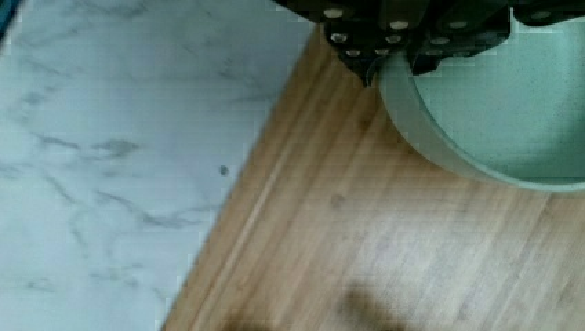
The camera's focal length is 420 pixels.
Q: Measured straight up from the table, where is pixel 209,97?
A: 0 cm
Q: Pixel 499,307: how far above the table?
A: 2 cm
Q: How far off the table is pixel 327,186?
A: 2 cm
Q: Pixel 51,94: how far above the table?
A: 0 cm
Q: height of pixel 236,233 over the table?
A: 2 cm
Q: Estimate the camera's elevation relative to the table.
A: 29 cm
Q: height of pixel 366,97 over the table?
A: 2 cm
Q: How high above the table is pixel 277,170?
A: 2 cm
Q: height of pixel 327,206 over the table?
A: 2 cm
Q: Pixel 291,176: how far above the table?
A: 2 cm
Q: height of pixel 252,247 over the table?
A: 2 cm
